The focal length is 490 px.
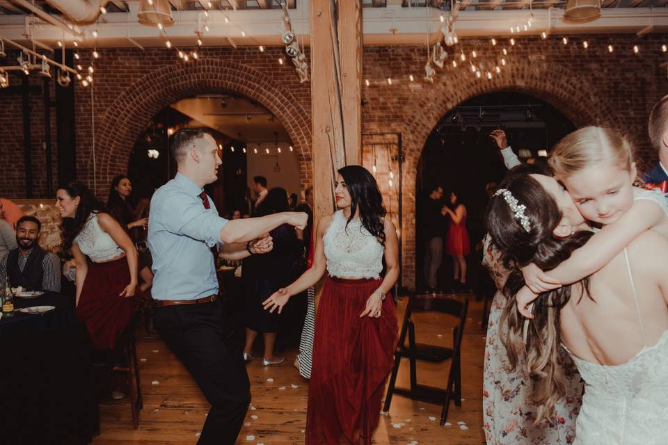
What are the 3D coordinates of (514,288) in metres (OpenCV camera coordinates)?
(0.53, 0.20, 1.44)

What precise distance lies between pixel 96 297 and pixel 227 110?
8.55 metres

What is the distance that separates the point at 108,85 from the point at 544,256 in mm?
8183

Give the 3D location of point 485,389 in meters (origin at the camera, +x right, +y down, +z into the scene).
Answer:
(0.83, 0.92, 2.67)

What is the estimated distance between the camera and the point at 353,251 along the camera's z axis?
9.71ft

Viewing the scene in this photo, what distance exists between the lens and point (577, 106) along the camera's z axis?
25.3 ft

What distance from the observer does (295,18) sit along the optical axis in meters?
7.00

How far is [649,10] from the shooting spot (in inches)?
281

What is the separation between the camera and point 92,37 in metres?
7.33

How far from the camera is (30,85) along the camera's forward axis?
789 centimetres

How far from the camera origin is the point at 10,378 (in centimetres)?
256

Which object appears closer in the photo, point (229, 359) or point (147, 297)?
point (229, 359)

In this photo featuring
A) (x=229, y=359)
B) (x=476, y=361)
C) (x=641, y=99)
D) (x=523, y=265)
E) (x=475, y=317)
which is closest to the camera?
(x=523, y=265)

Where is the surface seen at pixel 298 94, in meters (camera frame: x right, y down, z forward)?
(-0.57, -2.04, 7.75)

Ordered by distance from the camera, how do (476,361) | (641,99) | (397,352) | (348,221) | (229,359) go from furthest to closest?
(641,99)
(476,361)
(397,352)
(348,221)
(229,359)

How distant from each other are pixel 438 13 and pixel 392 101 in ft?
4.72

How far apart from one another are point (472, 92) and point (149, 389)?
6.28 meters

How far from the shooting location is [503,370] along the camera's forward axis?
257 cm

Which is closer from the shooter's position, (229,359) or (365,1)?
(229,359)

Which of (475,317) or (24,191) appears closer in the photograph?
(475,317)

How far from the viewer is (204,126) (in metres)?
13.0

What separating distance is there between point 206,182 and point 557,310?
5.83 ft

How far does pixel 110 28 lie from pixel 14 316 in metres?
5.87
